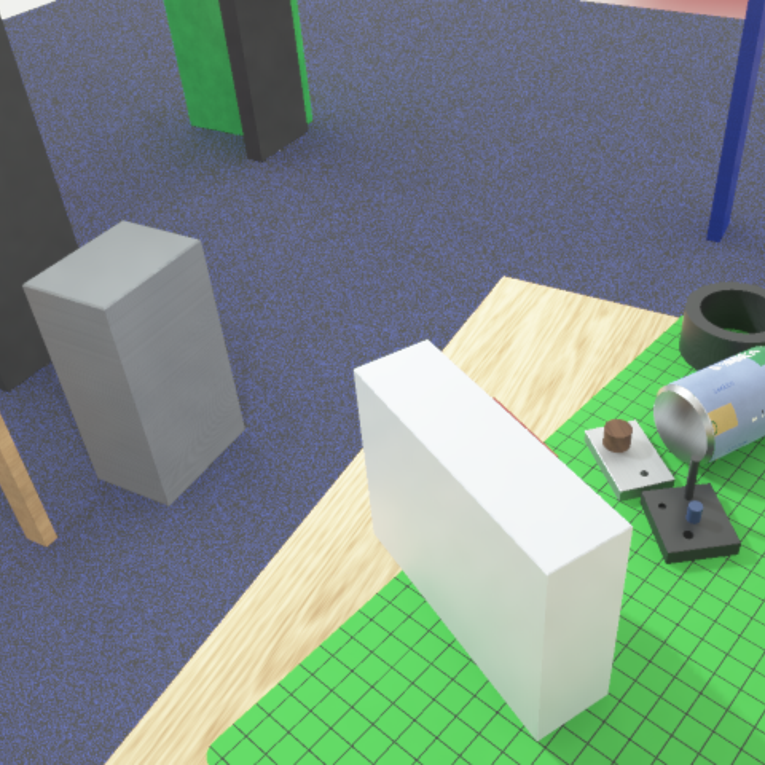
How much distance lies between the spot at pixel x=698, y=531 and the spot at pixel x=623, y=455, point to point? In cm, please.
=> 9.9 cm
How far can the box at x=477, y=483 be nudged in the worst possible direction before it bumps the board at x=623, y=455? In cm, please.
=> 12.5 cm
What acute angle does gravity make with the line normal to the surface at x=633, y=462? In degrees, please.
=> 1 degree
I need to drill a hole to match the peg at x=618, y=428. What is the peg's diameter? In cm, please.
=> 2.4 cm
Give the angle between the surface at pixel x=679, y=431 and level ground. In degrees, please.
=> 90 degrees
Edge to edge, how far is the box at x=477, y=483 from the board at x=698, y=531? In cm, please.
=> 11.0 cm
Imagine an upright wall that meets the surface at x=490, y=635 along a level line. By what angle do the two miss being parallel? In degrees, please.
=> 0 degrees
